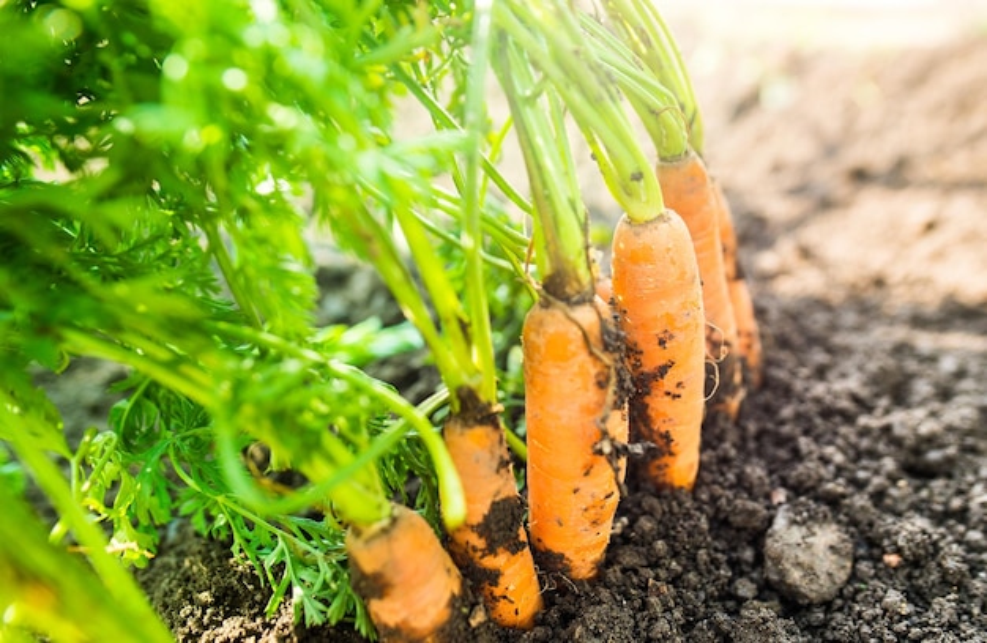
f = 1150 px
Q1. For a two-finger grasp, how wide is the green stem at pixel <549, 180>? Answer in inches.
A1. 0.5 inches

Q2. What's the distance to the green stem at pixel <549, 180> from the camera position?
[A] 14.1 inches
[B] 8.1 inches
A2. [A] 14.1 inches

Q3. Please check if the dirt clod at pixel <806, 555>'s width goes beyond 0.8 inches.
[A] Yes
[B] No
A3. [A] Yes

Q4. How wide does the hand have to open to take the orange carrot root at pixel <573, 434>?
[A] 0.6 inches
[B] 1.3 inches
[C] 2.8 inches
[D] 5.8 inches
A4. [B] 1.3 inches

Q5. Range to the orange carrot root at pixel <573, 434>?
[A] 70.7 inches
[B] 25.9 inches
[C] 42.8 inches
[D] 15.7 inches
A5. [D] 15.7 inches

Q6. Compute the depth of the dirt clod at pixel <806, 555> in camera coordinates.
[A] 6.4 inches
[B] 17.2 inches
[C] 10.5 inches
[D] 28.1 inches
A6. [B] 17.2 inches

